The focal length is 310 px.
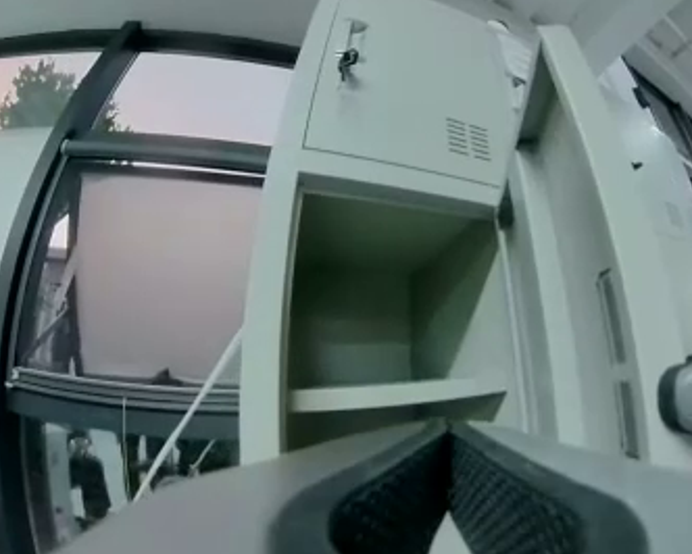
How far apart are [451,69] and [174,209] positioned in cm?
104.4

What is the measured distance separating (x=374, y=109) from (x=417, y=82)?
98mm

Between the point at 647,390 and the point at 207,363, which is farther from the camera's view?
the point at 207,363

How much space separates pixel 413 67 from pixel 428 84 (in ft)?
0.122

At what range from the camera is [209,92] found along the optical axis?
4.177 feet

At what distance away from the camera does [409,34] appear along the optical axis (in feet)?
1.413

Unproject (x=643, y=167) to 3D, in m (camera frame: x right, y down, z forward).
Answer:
(0.646, -0.255, 0.473)

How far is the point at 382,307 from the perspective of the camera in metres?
0.717

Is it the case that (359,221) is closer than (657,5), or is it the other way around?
(359,221)

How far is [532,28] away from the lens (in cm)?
118.3

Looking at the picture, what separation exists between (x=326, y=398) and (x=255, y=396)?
57mm

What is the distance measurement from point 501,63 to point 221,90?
123.6 cm

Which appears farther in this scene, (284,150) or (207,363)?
(207,363)

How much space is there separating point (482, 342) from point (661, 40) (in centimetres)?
505.5

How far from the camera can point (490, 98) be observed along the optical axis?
41.8cm

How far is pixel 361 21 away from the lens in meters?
0.417

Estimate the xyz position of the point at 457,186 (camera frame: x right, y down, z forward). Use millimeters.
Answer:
(130, -111, 353)

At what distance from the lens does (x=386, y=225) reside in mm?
447

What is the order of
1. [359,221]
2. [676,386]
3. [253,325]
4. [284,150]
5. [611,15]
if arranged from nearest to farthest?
[676,386] < [253,325] < [284,150] < [359,221] < [611,15]

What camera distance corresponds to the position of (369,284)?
72.6cm

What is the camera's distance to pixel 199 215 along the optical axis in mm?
1131

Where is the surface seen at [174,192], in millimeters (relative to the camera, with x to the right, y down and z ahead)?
(-630, -291, 1131)

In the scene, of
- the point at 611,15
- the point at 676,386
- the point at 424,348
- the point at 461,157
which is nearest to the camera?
the point at 676,386
